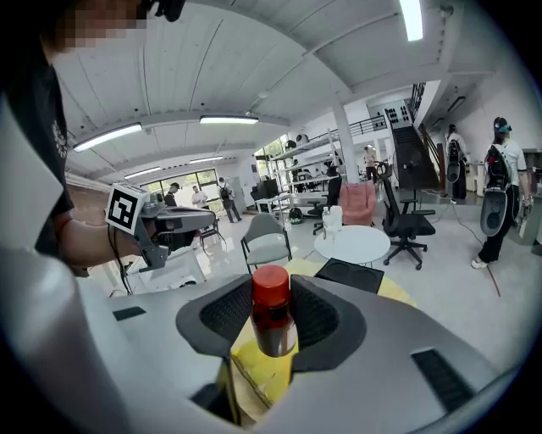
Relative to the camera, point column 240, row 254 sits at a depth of 2.54 metres.
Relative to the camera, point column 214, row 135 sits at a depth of 3.18 metres.
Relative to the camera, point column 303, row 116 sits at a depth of 2.91 metres.
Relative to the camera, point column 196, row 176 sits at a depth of 4.90 metres.
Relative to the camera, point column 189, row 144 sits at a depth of 3.20 metres.
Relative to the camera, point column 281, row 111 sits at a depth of 2.72 metres.
